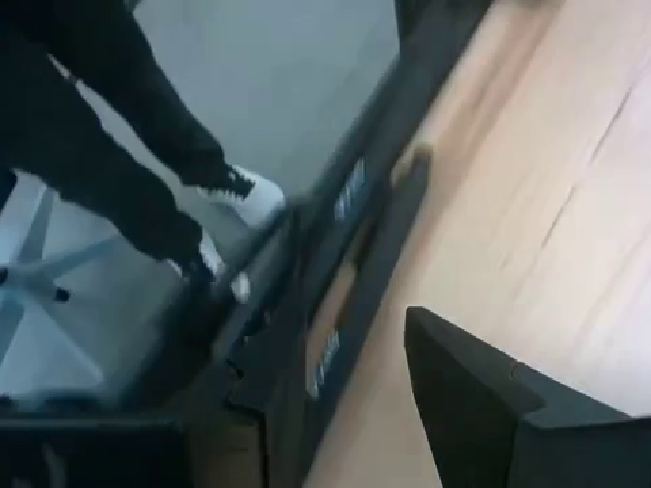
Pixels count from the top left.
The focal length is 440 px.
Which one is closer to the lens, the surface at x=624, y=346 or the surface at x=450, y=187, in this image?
surface at x=624, y=346

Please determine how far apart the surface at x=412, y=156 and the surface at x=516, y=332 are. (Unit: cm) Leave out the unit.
6.3

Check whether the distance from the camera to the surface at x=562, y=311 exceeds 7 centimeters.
yes

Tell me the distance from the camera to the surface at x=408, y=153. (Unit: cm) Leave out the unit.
14.8

